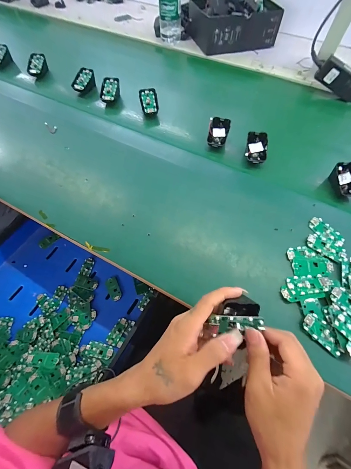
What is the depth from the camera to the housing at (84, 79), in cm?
62.6
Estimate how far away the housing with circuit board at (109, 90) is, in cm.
59.8
